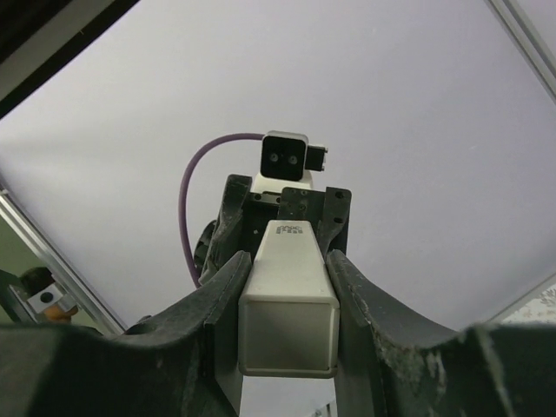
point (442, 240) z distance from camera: 0.771 m
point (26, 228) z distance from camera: 0.804 m
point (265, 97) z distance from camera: 0.764 m
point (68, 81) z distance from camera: 0.789 m
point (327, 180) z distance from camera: 0.774 m
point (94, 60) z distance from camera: 0.781 m
